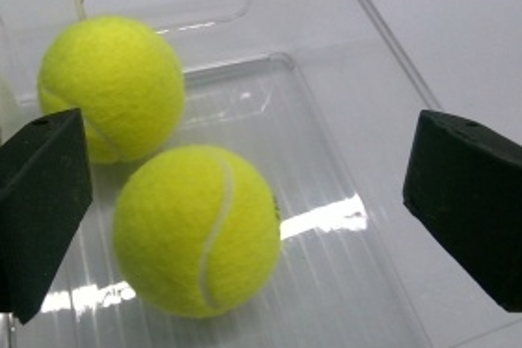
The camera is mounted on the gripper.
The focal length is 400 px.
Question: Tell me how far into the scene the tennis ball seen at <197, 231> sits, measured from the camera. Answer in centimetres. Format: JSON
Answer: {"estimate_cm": 13.3}

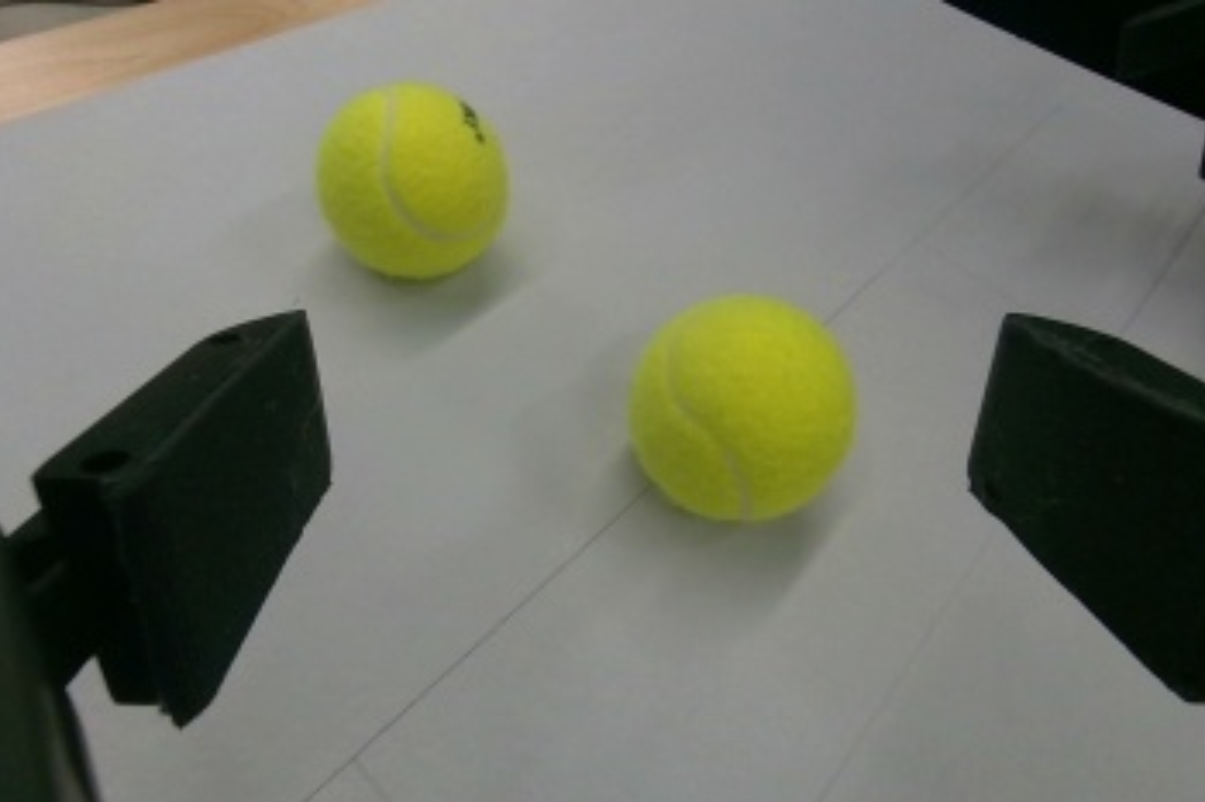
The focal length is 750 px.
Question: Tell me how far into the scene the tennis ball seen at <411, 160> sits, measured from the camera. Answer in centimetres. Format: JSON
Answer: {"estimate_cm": 23.7}

